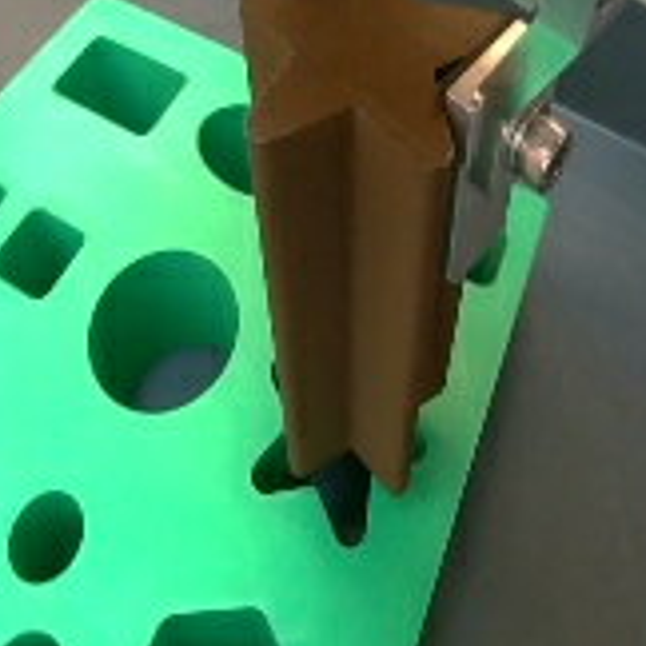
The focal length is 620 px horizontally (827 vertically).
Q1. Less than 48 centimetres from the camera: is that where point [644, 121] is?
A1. yes

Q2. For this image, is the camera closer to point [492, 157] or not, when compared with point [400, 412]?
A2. yes

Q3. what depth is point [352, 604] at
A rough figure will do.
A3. 18 centimetres

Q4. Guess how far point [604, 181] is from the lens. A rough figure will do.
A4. 32 centimetres

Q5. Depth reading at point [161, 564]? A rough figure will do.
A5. 19 centimetres

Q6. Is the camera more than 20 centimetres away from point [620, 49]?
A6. yes

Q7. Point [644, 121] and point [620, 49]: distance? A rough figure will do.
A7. 3 centimetres

